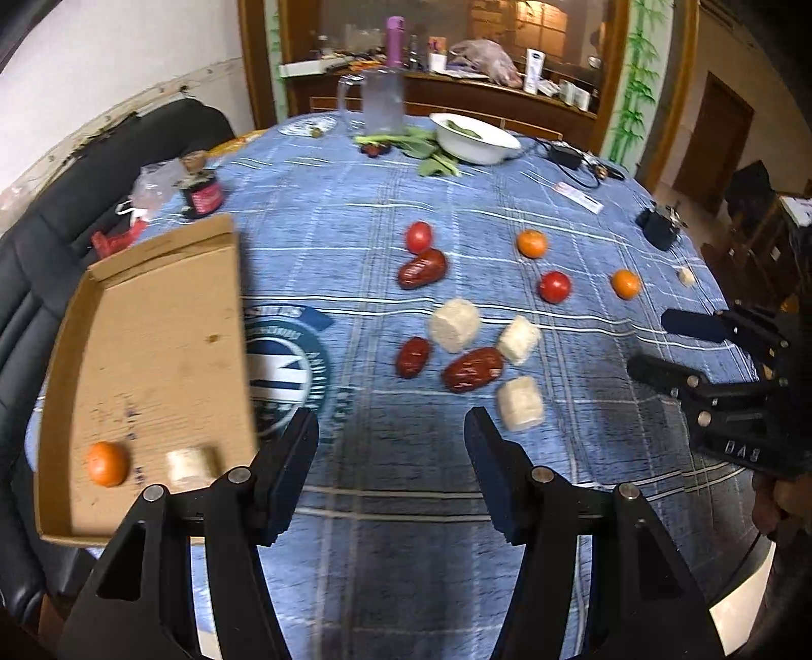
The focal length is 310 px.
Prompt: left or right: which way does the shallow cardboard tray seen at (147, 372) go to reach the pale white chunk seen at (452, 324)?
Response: right

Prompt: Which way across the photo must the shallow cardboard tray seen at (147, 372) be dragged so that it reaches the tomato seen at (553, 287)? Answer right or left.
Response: right

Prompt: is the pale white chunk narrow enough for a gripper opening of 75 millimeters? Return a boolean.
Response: true

